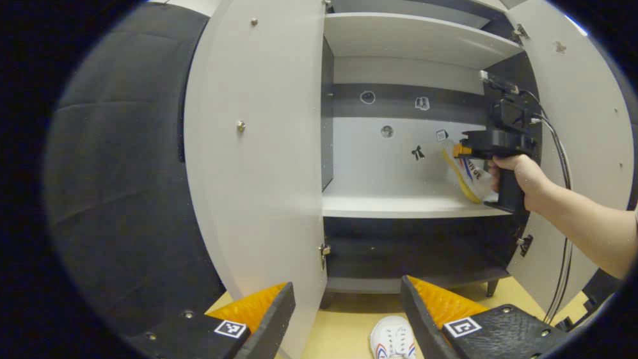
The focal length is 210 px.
1. what's the real distance the spot at (443,96) to the spot at (411,57)
Report lengths in centimeters. No need to be exact.
approx. 18 cm
2. Compare the depth of the spot at (229,313) and the spot at (475,113). Which is farther?
the spot at (475,113)
3. Taking depth into account, what's the distance between the spot at (229,313) and the spot at (350,50) in centimeters? No need to be exact.
approx. 69 cm
4. Pick the nearer of the spot at (198,246) and the spot at (443,96).
the spot at (443,96)
